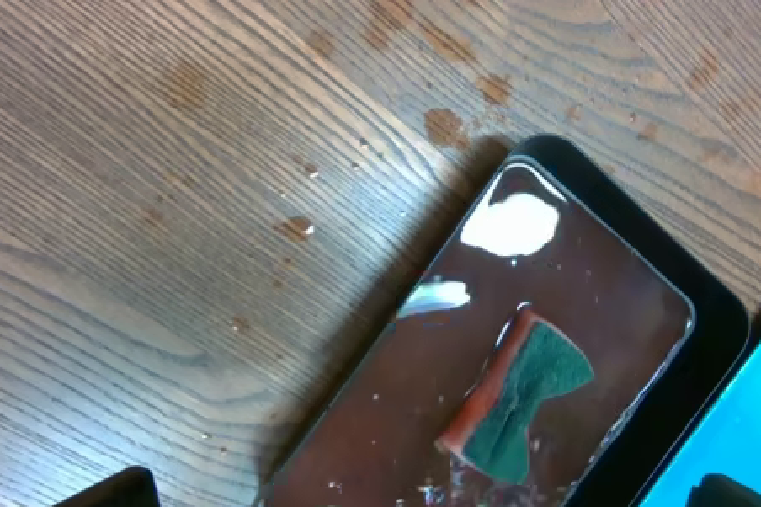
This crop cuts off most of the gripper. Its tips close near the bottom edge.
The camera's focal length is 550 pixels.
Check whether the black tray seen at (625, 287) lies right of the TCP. Yes
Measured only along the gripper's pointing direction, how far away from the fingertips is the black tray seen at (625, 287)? 239 millimeters
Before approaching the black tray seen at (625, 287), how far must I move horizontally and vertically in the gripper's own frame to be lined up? 125 millimeters right and 68 millimeters down
